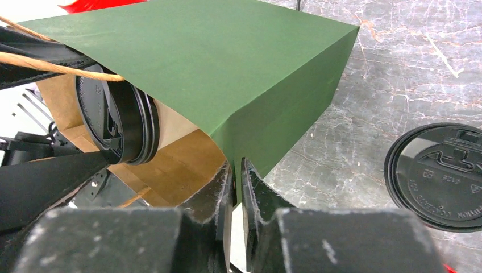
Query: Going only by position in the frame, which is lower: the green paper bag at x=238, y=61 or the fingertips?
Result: the fingertips
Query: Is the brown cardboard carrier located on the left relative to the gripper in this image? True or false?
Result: true
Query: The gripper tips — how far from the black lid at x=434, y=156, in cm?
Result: 17.0 cm
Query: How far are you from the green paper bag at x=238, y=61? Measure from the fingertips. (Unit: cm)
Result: 6.7 cm
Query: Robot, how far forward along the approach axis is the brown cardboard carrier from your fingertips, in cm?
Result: 5.1 cm
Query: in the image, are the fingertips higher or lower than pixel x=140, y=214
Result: higher
